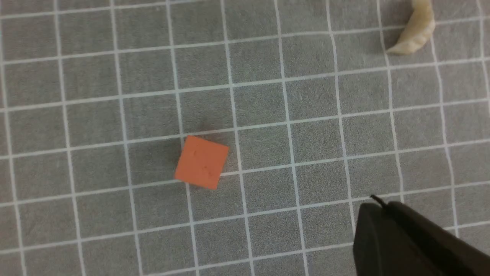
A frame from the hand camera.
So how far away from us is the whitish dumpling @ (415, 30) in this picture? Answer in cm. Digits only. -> 31.7
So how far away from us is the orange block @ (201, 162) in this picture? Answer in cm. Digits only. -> 27.7
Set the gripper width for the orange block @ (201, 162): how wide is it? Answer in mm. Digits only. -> 36
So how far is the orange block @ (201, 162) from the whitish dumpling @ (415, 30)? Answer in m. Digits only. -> 0.227
